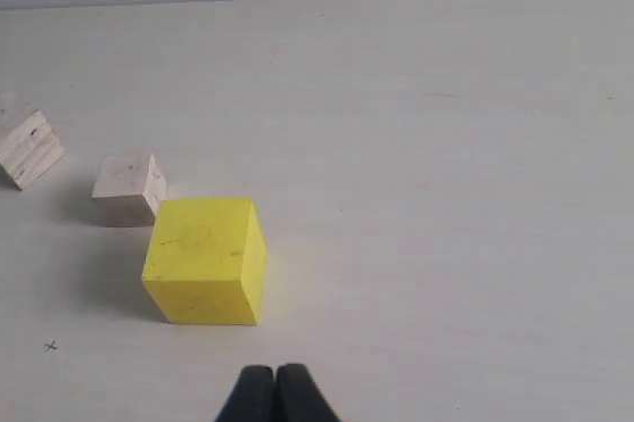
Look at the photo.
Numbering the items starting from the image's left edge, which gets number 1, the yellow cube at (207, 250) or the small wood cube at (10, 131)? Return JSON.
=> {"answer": "the small wood cube"}
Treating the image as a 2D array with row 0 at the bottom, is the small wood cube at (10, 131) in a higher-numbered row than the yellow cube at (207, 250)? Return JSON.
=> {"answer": "yes"}
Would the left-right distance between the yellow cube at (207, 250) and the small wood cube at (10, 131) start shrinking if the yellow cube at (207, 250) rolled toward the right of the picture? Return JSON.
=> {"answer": "no"}
